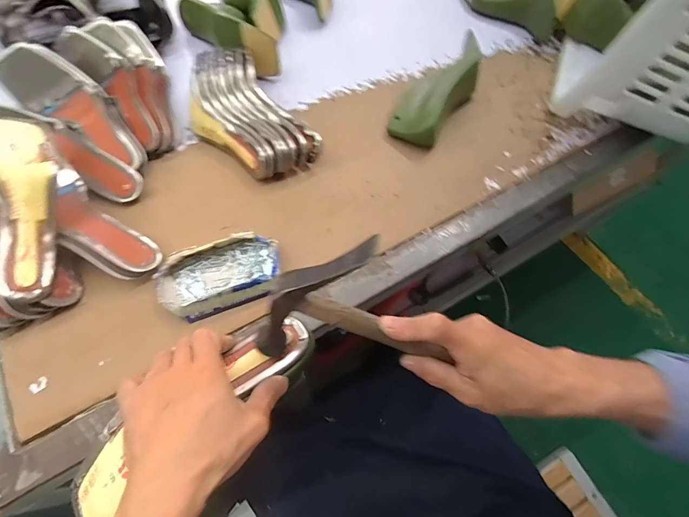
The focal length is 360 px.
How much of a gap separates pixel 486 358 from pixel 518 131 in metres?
0.45

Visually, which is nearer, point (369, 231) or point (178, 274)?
point (178, 274)

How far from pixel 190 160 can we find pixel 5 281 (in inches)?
9.84

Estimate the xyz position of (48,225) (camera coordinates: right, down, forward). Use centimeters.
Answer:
(-33.0, -3.7, 40.8)

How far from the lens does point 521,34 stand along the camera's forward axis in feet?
2.28

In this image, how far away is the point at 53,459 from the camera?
1.117 feet

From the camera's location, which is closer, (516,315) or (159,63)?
(159,63)

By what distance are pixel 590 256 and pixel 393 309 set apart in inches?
37.41

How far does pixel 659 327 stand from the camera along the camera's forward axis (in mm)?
1188

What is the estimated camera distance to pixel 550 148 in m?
0.56

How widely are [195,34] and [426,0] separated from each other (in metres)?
0.98

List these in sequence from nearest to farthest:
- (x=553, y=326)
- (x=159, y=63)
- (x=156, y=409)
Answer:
1. (x=156, y=409)
2. (x=159, y=63)
3. (x=553, y=326)

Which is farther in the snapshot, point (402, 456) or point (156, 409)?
point (402, 456)

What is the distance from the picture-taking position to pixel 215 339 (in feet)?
1.00

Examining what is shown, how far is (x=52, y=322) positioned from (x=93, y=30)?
1.374 feet

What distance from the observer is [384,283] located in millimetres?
433

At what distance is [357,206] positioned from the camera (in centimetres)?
49.0

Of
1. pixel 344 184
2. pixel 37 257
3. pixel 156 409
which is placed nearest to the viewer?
pixel 156 409

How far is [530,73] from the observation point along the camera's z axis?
25.45 inches

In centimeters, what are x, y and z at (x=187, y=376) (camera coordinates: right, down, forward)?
(-11.9, 8.9, 27.6)

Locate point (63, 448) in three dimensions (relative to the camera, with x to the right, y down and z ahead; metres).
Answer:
(-0.265, 0.179, 0.344)

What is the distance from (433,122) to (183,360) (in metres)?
0.43

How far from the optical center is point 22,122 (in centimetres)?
42.6
